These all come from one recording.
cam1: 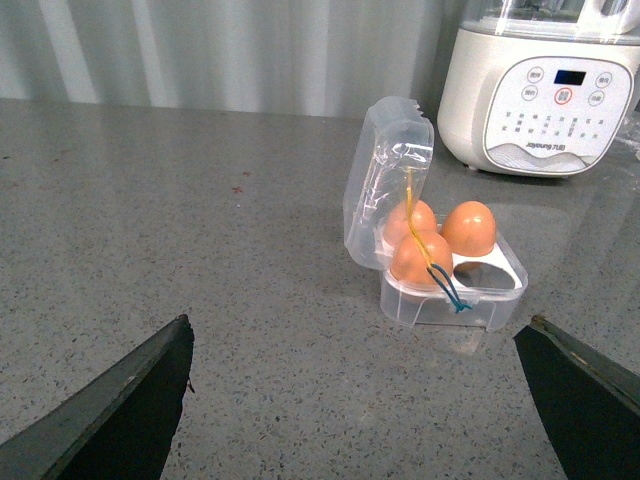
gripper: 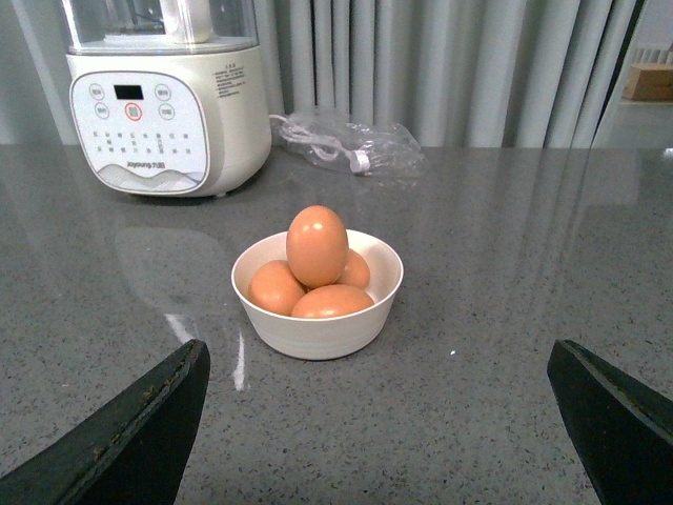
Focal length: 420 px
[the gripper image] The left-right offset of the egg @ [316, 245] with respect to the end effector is 22 millimetres to the left.
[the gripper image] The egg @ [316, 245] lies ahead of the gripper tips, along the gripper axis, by 165 millimetres.
